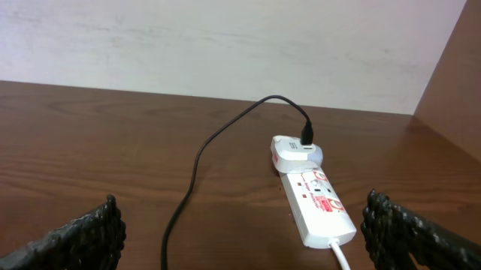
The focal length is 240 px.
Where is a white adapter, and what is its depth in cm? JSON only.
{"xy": [326, 227], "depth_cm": 27.5}
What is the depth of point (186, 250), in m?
0.257
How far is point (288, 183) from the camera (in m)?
0.332
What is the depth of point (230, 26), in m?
0.534
